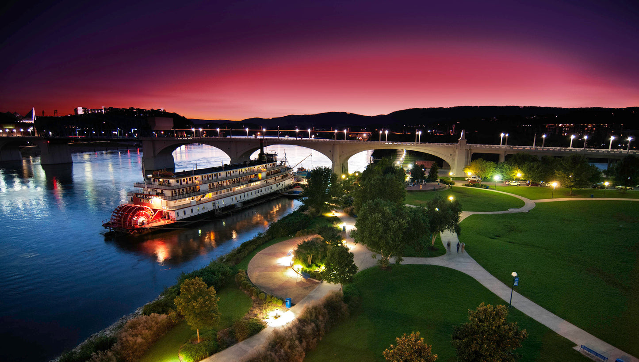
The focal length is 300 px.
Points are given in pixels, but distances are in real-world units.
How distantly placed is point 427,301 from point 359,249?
10.3 metres

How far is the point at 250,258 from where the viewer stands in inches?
1148

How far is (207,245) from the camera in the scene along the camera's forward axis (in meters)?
39.0

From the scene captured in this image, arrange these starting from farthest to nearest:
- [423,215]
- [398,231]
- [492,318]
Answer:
[423,215]
[398,231]
[492,318]

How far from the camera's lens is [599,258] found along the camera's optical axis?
2656 centimetres

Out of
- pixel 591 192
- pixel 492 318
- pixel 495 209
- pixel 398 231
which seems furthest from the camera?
pixel 591 192

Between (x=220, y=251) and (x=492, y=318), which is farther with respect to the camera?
(x=220, y=251)

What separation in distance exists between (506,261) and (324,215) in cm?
2430

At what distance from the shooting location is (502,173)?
64062 mm

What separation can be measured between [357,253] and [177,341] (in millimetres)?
16835

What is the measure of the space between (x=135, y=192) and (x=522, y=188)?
69969 millimetres

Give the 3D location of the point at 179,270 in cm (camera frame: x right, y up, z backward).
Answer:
(-1492, -953, -3192)

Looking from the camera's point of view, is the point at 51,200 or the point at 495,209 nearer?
the point at 495,209

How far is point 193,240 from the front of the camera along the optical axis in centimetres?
4069

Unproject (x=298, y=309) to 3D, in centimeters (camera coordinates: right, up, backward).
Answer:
(-138, -855, -1986)

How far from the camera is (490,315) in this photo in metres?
12.5

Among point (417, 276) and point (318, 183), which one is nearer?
point (417, 276)

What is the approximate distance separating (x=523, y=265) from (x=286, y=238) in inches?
913

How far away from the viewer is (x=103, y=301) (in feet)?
86.5

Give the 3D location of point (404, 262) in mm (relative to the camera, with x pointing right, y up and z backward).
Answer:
(7506, -7232, -26438)

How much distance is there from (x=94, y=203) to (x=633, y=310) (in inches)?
2950

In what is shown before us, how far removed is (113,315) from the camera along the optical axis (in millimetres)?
24359

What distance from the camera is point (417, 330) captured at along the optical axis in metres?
17.5
